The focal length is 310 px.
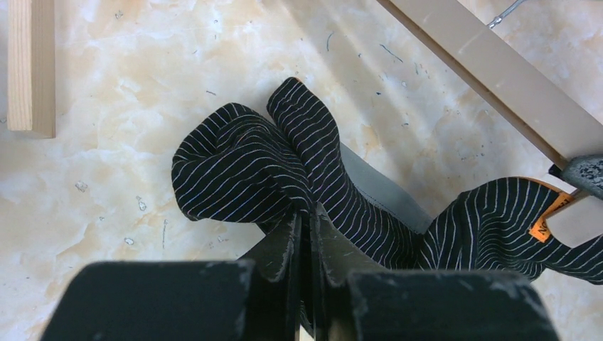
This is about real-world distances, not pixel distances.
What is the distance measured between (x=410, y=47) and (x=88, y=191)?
0.27m

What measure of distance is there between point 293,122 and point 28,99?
16.0 cm

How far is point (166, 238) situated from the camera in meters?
0.21

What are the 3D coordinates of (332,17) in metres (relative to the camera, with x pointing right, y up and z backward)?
(0.021, 0.126, -0.251)

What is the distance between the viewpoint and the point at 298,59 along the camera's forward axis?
241 mm

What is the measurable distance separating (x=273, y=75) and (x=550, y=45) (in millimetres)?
278

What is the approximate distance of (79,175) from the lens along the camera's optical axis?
0.20 meters

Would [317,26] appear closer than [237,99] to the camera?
No

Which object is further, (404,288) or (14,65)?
(14,65)

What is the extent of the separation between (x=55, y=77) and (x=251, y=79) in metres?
0.13

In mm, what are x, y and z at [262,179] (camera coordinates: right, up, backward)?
(-23, -5, -159)

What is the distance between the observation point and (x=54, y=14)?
206mm

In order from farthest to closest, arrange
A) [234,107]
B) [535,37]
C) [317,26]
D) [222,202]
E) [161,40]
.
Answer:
1. [535,37]
2. [317,26]
3. [161,40]
4. [234,107]
5. [222,202]

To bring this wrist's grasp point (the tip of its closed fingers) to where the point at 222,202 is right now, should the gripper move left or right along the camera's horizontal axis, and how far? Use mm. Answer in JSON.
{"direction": "left", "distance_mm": 45}

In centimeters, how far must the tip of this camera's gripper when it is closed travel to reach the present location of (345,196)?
4.9

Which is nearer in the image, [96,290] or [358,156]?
[96,290]

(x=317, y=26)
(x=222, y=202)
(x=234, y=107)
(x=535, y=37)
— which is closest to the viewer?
(x=222, y=202)

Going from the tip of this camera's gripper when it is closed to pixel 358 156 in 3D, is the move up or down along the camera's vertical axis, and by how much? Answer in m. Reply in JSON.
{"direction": "up", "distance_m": 0.030}

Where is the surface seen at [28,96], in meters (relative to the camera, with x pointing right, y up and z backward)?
(-0.167, 0.045, -0.183)

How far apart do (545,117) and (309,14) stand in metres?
0.18

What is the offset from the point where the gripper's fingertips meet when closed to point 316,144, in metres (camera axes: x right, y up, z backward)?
(0.006, 0.035, -0.043)

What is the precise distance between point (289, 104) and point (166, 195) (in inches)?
4.12

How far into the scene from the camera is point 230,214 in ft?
0.55

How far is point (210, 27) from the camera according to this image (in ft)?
0.75

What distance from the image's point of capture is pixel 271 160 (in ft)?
0.52

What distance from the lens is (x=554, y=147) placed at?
0.524ft

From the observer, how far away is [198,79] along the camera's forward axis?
22.2 centimetres
